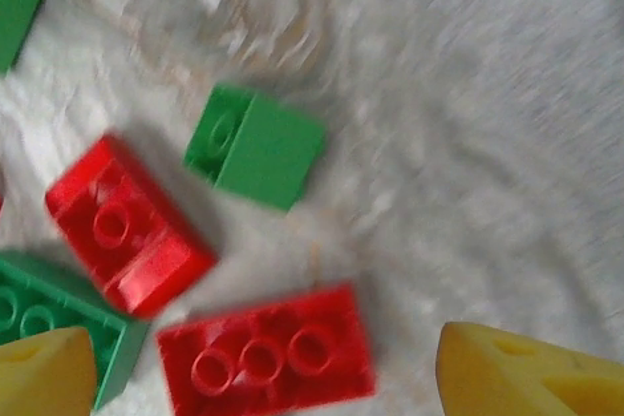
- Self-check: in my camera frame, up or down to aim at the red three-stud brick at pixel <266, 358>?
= down
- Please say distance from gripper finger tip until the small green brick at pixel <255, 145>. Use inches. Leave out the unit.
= 2.9
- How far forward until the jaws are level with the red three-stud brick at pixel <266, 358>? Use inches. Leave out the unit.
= 1.9
